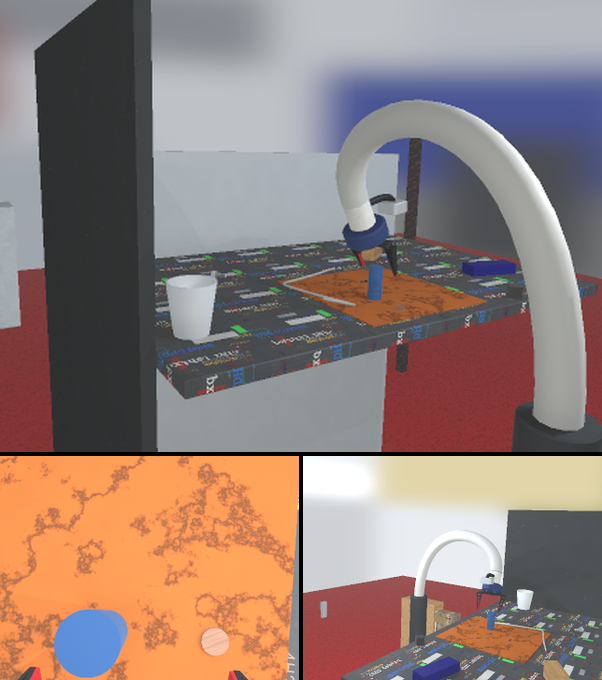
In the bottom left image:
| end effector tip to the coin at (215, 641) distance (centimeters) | 8.3 |
